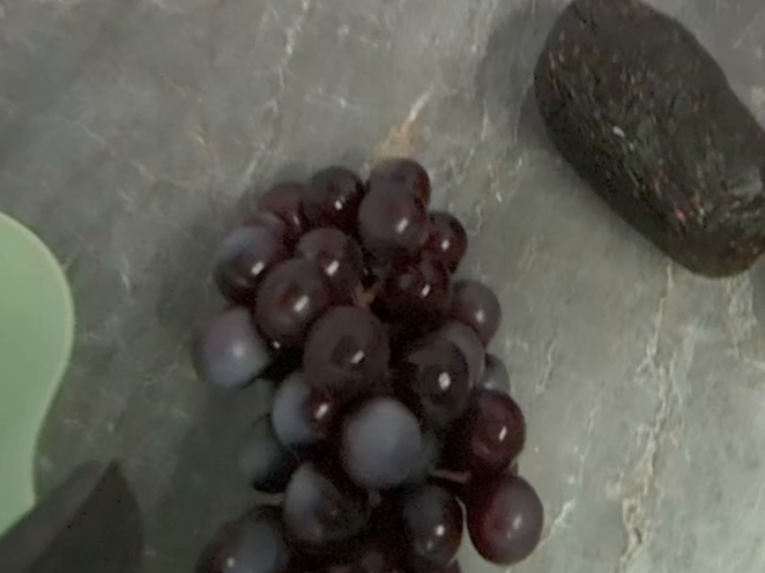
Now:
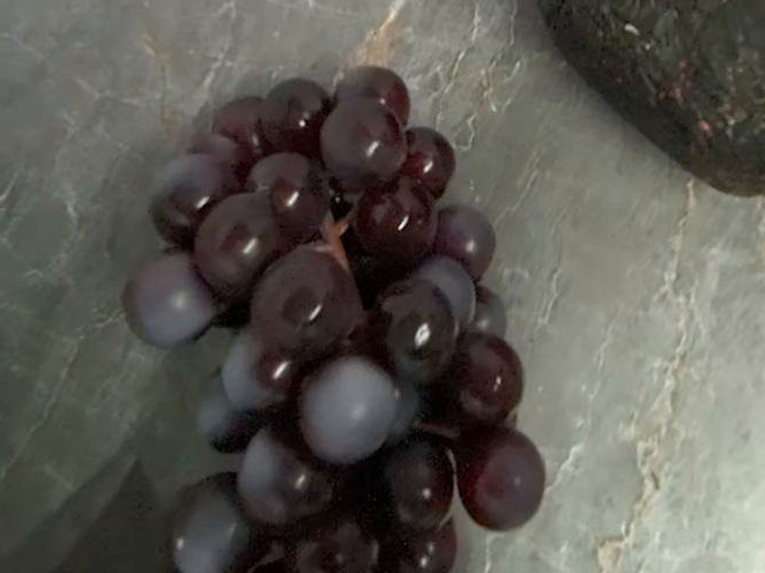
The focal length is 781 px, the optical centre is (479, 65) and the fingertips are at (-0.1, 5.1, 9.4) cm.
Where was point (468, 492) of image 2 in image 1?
[476, 530]
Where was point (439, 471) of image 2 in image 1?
[451, 513]
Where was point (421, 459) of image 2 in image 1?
[435, 501]
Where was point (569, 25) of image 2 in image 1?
[565, 128]
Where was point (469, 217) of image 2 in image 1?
[479, 291]
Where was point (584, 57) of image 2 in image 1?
[578, 154]
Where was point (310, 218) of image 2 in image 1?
[346, 285]
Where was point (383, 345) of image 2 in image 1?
[410, 391]
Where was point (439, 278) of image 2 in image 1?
[456, 338]
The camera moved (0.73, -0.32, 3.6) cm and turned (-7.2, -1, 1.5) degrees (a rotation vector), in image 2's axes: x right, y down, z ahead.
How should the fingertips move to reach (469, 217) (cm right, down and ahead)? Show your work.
Same point in image 1: (479, 291)
Lens distortion: small, but non-square pixels can throw off triangulation
Depth ≈ 18.6 cm
Right of the camera ≈ -0.2 cm
Down from the camera ≈ 3.4 cm
Offset = (right, down, depth) - fingertips = (-0.2, 3.4, 18.6) - (-0.1, 5.1, 9.4) = (-0.1, -1.7, 9.2) cm
Between the fingers? no
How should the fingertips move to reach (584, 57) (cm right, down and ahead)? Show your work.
Same point in image 1: (578, 154)
Lens distortion: small
Corrected for the turn = (578, 154) rotated by (7.2, 1, -1.5) degrees = (592, 53)
Parallax in x = 592 - 584 = 8 px, too small to triangulate
Depth ≈ 19.1 cm
Right of the camera = (x - centre x) × depth / focal length = (584 - 479) × 19.1 / 781 = 2.6 cm
Down from the camera = (y - centre y) × depth / focal length = (57 - 65) × 19.1 / 781 = -0.2 cm
Offset = (right, down, depth) - fingertips = (2.6, -0.2, 19.1) - (-0.1, 5.1, 9.4) = (2.7, -5.3, 9.7) cm
Between the fingers? no
